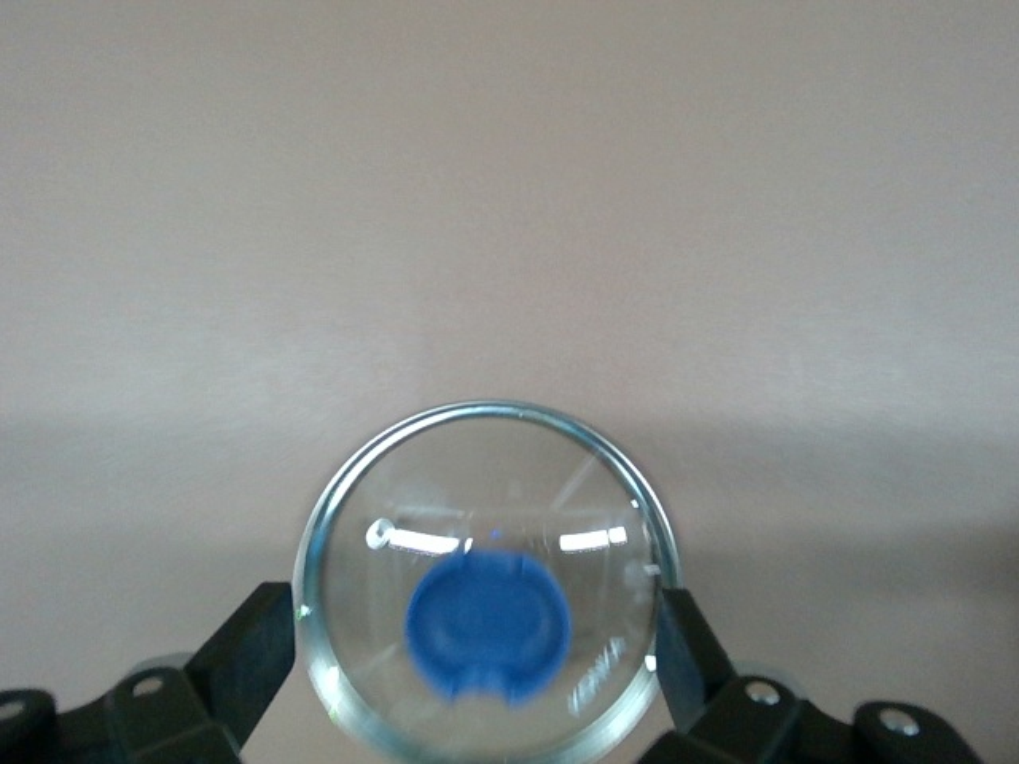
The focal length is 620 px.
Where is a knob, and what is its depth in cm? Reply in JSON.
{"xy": [488, 623], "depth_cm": 23.0}
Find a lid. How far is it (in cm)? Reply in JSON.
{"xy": [524, 476], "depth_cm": 28.6}
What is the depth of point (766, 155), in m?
0.294
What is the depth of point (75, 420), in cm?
28.6
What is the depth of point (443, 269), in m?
0.291
